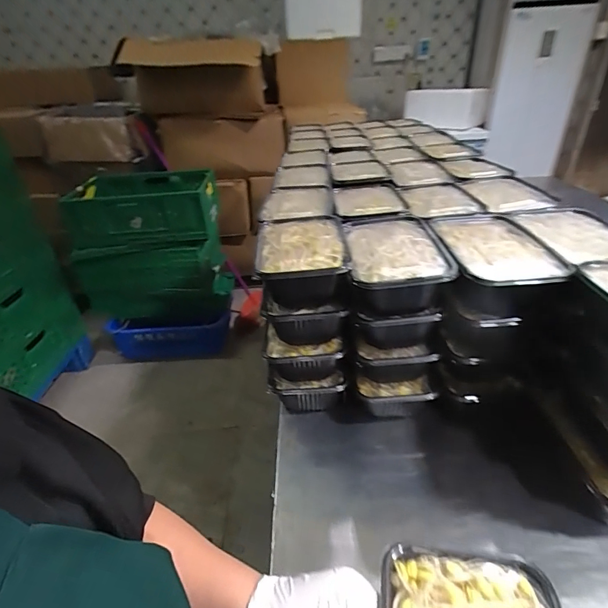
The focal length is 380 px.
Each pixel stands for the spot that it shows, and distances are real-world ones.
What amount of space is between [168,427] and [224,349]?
0.545m

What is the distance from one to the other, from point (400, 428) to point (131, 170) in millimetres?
2071

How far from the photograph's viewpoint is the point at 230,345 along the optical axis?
6.950 feet

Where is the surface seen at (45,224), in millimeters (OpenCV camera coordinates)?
(-1220, -377, 1807)

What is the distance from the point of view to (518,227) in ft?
1.827

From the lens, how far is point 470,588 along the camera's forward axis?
0.937 feet

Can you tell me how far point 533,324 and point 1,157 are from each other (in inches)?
84.15

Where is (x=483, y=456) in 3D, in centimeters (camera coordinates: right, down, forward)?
(25.0, 21.3, 53.3)

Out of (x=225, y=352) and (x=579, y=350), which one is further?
(x=225, y=352)

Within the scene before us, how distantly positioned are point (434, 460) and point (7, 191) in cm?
207.7

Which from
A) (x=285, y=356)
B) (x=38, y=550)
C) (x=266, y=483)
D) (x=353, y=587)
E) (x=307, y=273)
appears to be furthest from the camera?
(x=266, y=483)

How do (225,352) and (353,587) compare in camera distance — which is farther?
(225,352)

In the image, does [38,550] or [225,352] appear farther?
[225,352]

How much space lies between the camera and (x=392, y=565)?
0.303 meters

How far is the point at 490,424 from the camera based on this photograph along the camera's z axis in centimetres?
54.9

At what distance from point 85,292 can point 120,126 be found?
888 millimetres

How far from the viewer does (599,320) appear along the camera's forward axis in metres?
0.467

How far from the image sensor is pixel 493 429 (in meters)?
0.546

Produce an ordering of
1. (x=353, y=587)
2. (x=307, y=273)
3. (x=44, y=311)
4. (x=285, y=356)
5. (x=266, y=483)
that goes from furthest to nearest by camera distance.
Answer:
1. (x=44, y=311)
2. (x=266, y=483)
3. (x=285, y=356)
4. (x=307, y=273)
5. (x=353, y=587)

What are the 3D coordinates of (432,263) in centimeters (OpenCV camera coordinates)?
(15.9, -5.0, 47.4)

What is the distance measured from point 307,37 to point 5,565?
2.791 metres

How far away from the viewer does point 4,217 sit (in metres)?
1.787

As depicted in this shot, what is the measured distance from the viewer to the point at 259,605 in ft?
0.891
